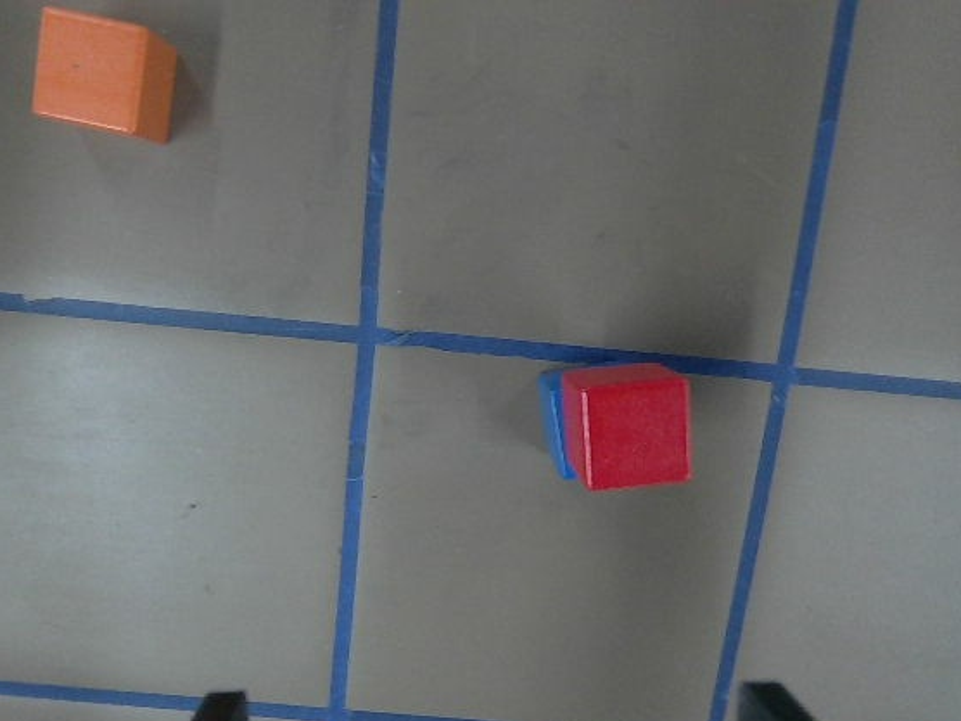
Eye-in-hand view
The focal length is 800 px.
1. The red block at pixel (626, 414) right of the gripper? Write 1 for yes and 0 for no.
1
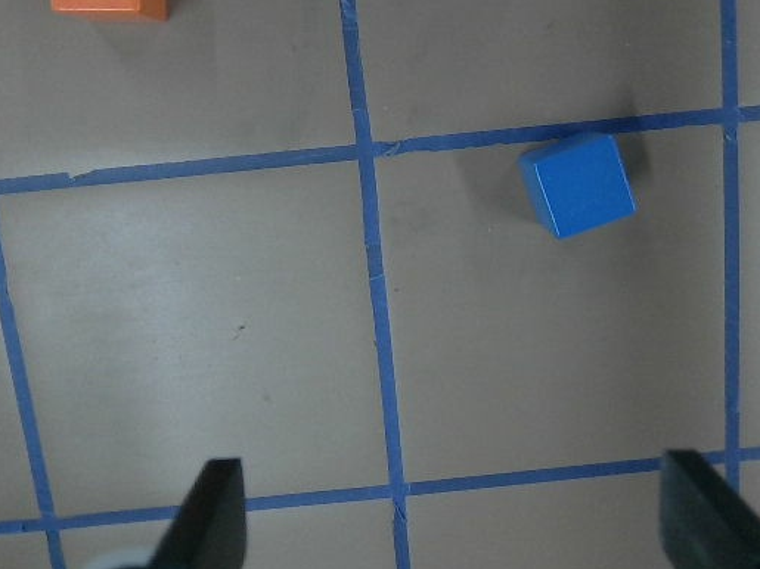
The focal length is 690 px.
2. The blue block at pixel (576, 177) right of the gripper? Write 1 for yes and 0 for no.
1
